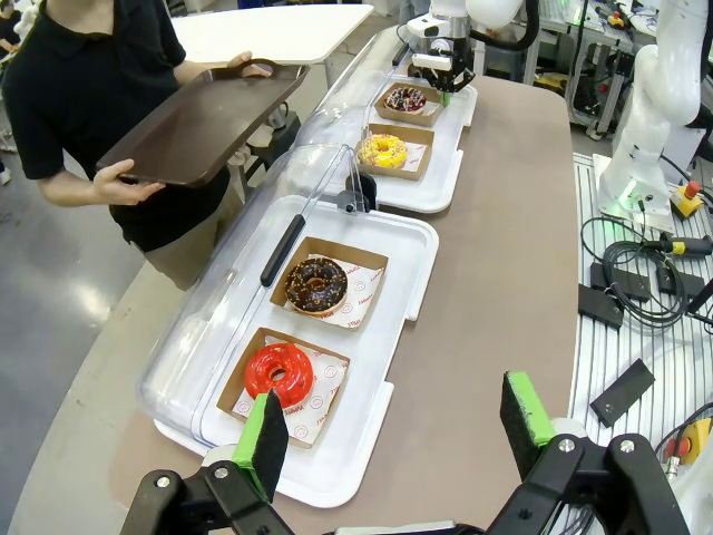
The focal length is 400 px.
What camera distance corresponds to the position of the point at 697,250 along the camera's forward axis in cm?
73.2

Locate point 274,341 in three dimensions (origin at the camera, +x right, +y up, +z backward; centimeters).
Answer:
(-11.3, -9.5, -55.0)

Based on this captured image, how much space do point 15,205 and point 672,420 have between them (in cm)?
367.4

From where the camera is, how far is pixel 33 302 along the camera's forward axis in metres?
1.730

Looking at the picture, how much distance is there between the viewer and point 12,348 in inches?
61.90

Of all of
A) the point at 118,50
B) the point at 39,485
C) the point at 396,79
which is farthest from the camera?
the point at 39,485

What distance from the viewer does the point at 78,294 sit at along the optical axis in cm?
173.5

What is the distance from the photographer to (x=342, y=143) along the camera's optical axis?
564 mm

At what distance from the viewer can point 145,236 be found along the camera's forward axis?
2.727ft

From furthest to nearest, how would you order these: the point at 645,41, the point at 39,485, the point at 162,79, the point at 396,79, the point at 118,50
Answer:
the point at 645,41, the point at 39,485, the point at 396,79, the point at 162,79, the point at 118,50

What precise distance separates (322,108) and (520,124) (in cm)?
49.2

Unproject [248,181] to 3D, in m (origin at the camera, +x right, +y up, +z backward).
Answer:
(-0.562, 0.487, -2.047)

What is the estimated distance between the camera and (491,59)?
2299 millimetres

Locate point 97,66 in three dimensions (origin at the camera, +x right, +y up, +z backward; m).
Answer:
(-0.436, 0.350, -0.521)

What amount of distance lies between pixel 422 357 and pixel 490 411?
0.399 ft

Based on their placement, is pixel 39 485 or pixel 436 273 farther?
pixel 39 485

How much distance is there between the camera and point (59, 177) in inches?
23.38

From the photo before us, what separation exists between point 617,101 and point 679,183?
0.663 meters

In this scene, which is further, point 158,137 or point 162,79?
point 162,79

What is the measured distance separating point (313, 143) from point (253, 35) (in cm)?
110.6

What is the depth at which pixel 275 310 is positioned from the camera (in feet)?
1.952

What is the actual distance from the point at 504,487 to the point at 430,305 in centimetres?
28.2

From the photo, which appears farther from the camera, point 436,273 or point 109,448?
point 109,448
